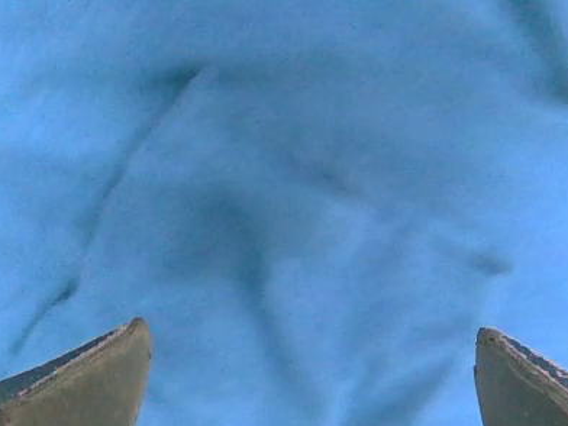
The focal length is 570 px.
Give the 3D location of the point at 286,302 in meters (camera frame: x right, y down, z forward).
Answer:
(0.001, 0.037, 0.231)

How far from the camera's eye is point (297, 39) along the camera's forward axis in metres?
0.194

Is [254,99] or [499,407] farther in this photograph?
[254,99]

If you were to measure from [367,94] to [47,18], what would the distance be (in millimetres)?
104

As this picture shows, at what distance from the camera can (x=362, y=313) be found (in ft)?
0.797

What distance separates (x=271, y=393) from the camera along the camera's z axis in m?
0.248

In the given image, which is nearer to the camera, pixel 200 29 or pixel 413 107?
pixel 200 29

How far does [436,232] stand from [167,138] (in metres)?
0.114

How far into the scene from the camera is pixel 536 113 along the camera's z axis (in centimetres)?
22.6

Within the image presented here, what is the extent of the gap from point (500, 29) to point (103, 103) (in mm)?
142

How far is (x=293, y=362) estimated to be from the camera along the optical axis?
0.244 m

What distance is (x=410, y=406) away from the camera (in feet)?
0.895

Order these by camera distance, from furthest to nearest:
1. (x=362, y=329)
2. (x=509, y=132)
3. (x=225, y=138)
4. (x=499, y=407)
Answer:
(x=362, y=329) > (x=509, y=132) > (x=225, y=138) > (x=499, y=407)

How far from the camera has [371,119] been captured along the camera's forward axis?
8.28 inches

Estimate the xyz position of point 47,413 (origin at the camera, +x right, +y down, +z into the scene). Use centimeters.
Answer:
(-4.0, 3.4, 9.7)

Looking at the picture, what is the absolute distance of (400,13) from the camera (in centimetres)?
19.9

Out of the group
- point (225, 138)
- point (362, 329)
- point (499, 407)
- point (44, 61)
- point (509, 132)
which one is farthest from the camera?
point (362, 329)

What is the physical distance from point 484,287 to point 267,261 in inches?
4.06

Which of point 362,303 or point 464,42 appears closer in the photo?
point 464,42

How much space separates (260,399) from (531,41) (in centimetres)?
18.4

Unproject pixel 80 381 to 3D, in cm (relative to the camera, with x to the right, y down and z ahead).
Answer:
(-3.9, 3.3, 11.0)

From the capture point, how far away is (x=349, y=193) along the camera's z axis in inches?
8.66
